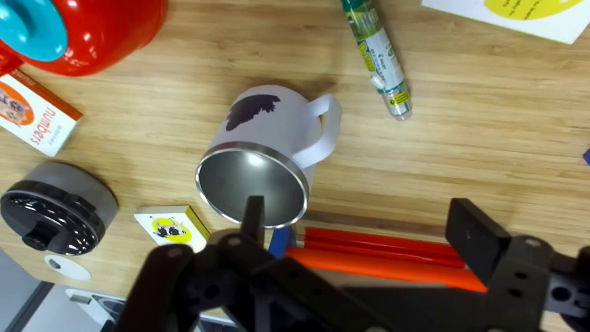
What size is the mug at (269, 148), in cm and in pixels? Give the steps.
Real size ≈ 12.5 cm
Endpoints: (235, 222), (296, 92)
Apparent size = √((296 - 235)² + (222 - 92)²) = 144 px
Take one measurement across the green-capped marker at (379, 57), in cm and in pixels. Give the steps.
Real size ≈ 2.1 cm
Endpoints: (365, 63), (393, 52)
Apparent size = √((393 - 365)² + (63 - 52)²) = 30 px
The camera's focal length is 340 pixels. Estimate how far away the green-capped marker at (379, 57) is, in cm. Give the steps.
Distance from the camera = focal length × real size / apparent size = 340 × 2.1 / 30 = 23.8 cm
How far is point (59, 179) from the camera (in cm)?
42.5
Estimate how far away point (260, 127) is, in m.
0.25
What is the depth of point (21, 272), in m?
1.16
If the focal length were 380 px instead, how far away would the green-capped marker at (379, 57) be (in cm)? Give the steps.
Distance from the camera = focal length × real size / apparent size = 380 × 2.1 / 30 = 26.6 cm
